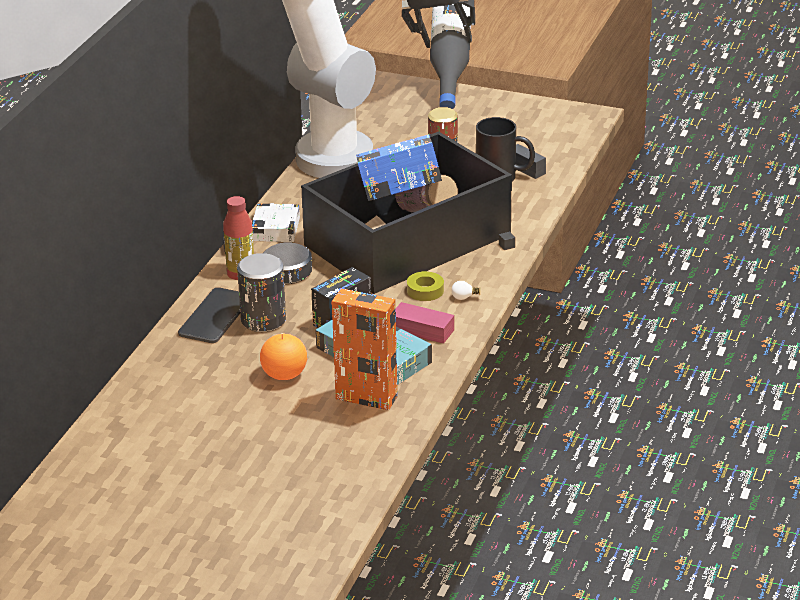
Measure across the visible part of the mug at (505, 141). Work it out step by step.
Real span ~ 7.2 cm
Opposite edges: (491, 161), (515, 129)
Span in pixels = sqrt((515 - 491)**2 + (161 - 129)**2) = 40 px
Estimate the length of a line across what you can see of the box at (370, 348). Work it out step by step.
Real span ~ 9.6 cm
Opposite edges: (334, 350), (396, 348)
Span in pixels = sqrt((396 - 334)**2 + (350 - 348)**2) = 62 px
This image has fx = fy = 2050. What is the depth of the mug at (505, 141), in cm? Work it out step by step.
Depth = focal length * real span / span in pixels = 2050 * 7.2 / 40 = 369.0 cm
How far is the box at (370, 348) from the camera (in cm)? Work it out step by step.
Depth = focal length * real span / span in pixels = 2050 * 9.6 / 62 = 317.4 cm
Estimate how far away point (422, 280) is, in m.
3.432
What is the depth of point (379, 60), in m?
4.447
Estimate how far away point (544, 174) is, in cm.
374.4
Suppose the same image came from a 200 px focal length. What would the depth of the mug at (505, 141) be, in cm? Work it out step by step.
Depth = focal length * real span / span in pixels = 200 * 7.2 / 40 = 36.0 cm
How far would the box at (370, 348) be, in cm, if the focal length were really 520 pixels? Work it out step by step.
Depth = focal length * real span / span in pixels = 520 * 9.6 / 62 = 80.5 cm
